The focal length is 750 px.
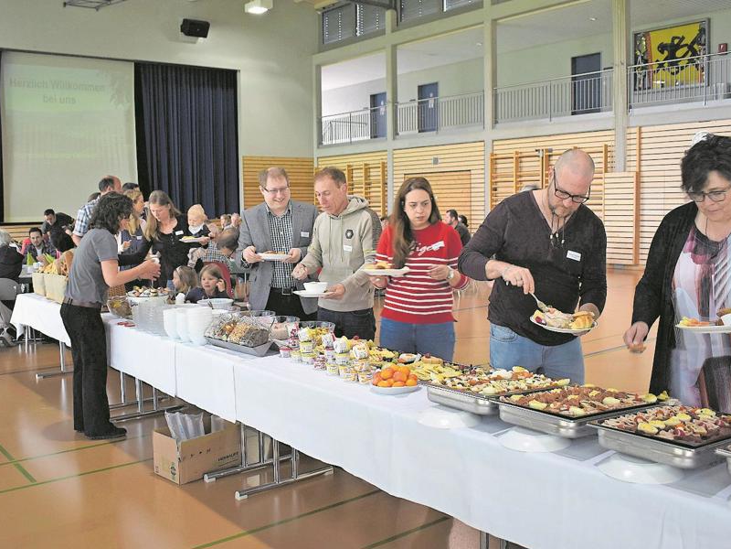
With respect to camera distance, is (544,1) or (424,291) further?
(544,1)

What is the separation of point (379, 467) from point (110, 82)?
1612 centimetres

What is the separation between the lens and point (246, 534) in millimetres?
3019

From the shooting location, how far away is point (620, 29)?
14926 millimetres

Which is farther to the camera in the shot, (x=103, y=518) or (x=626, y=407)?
(x=103, y=518)

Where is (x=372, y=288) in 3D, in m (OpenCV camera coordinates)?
(0.03, 0.07, 3.71)

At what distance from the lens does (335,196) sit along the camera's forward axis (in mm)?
3663

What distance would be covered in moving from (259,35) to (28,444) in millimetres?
16314

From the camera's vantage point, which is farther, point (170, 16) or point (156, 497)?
point (170, 16)

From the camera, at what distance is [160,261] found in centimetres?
594

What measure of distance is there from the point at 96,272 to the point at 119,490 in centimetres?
118

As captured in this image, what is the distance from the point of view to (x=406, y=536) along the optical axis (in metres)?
2.97

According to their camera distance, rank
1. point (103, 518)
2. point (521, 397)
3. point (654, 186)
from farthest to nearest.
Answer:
point (654, 186), point (103, 518), point (521, 397)

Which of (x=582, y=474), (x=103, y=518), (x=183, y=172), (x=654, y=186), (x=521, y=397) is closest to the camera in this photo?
(x=582, y=474)

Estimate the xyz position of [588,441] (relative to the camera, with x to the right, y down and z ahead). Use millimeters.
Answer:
(593, 443, 2020)

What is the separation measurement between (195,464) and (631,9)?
17103 millimetres

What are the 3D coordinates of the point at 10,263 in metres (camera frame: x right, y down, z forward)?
(-3.68, -0.11, 7.65)

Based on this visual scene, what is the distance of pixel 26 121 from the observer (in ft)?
51.1

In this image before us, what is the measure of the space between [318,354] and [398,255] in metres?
0.63

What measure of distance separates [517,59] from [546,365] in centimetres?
2068

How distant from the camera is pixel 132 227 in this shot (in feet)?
19.0

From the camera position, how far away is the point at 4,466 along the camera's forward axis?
390cm

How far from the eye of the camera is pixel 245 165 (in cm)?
1896
